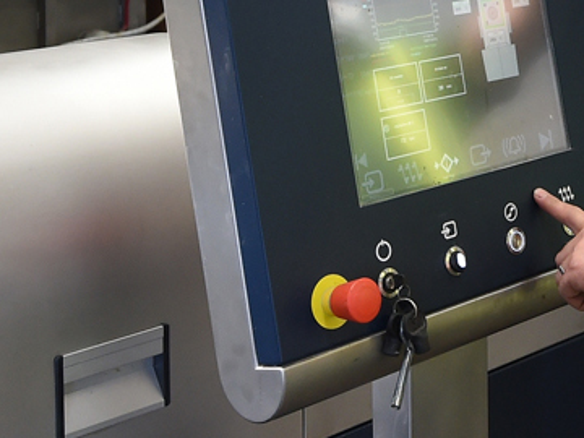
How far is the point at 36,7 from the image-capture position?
2746mm

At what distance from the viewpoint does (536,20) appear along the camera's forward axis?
120 cm

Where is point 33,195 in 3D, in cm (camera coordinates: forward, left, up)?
(116, 22, 2)

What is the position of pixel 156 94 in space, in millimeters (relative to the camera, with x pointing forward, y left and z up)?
(1291, 129, 120)

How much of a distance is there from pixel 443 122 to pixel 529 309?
20 centimetres

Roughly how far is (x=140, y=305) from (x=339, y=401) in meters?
0.29

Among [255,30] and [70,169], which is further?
[70,169]

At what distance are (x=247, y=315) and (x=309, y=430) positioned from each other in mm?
410

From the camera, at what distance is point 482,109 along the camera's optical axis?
116 centimetres

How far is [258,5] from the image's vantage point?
101 cm

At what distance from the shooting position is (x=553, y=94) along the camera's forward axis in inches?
47.7

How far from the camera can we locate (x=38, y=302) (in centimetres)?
116

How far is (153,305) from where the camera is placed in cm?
123

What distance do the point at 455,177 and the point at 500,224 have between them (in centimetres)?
7

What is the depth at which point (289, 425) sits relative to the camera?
4.53 feet

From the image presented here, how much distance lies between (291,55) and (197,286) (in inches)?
12.3

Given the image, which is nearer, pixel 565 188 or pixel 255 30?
pixel 255 30

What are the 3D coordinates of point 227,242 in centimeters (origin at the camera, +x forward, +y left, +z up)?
(101, 5, -2)

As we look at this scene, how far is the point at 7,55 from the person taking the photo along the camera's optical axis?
1.38 metres

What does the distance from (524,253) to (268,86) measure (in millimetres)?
312
